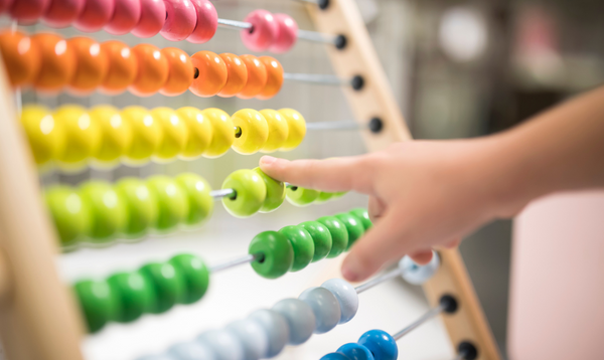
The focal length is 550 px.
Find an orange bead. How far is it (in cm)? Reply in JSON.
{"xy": [53, 62], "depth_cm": 18.6}
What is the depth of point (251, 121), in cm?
24.4
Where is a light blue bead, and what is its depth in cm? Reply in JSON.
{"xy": [322, 308], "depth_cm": 23.0}
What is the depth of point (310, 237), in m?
0.236
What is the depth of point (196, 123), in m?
0.218
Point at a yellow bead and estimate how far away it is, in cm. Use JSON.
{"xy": [77, 136], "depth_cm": 18.4}
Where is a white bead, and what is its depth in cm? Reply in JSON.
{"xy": [343, 298], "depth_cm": 24.3}
